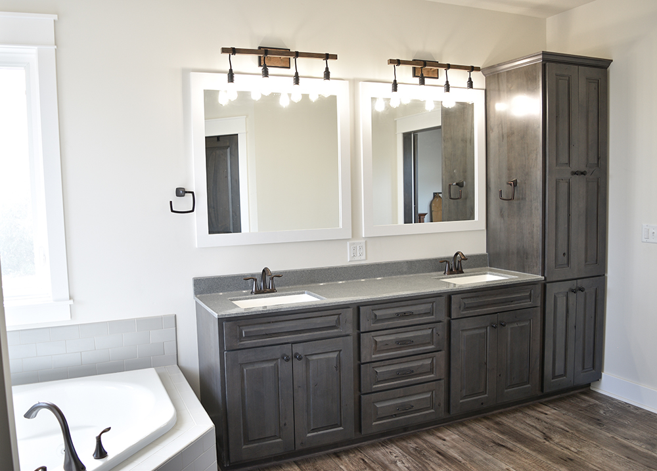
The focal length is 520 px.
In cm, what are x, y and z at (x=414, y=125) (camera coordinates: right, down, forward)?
(57, -72, 341)

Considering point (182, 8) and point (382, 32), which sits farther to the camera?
point (382, 32)

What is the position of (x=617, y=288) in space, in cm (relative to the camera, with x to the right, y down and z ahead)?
(192, 35, 345)

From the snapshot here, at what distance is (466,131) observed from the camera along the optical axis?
3566mm

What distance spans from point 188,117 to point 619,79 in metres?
2.73

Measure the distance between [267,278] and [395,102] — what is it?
1.40 metres

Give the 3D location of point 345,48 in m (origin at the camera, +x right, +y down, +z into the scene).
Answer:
(0.11, -1.16, 3.19)

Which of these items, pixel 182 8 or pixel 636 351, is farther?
pixel 636 351

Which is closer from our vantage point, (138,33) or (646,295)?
(138,33)

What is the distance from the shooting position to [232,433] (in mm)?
2463

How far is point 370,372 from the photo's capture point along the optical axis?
2.77 meters

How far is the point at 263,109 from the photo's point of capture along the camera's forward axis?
2.99m

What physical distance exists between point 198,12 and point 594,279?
2992 mm

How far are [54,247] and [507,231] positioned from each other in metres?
2.76

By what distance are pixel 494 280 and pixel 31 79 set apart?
2.76m

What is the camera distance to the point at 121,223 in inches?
107

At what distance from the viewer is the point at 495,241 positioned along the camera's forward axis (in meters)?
3.64

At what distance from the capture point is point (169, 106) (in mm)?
2785

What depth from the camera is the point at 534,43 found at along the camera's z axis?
12.5ft

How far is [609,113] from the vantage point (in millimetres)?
3426

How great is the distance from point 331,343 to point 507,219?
1622mm
